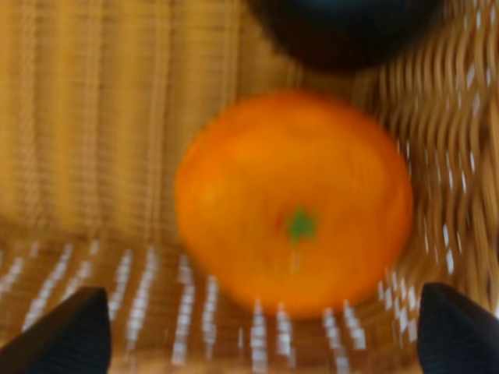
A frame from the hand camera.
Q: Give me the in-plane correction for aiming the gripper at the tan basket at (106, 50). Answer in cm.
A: left by 6.2 cm, up by 5.3 cm
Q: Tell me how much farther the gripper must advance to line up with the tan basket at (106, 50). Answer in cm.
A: 10.0 cm
